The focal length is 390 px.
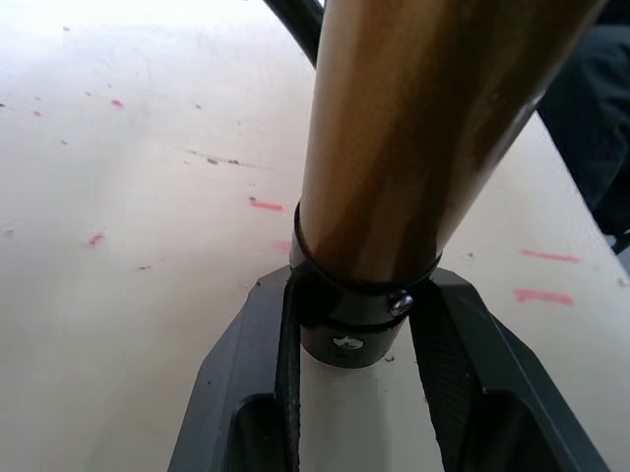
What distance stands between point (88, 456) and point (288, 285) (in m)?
0.052

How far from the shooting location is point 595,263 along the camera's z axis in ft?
0.440

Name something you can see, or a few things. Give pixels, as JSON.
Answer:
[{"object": "short gold-bronze hand pump", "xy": [413, 137]}]

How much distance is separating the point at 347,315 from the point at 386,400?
0.097ft

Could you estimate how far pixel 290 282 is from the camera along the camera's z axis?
8.3cm

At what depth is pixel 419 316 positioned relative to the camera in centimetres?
8.5

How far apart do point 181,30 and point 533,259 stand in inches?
8.03

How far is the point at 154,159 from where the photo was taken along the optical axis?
0.461 ft

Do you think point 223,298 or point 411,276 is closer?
point 411,276

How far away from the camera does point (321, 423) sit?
8.9 cm

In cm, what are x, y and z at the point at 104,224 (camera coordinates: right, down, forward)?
(-6.3, -0.3, 11.7)

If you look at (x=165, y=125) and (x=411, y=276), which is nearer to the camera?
(x=411, y=276)

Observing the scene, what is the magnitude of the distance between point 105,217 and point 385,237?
95 mm

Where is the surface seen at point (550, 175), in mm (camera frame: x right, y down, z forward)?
(104, -26, 167)

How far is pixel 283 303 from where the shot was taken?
75 mm

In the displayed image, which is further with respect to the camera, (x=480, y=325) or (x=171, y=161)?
(x=171, y=161)

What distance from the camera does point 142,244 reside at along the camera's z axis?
115 millimetres

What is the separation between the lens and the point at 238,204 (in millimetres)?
131
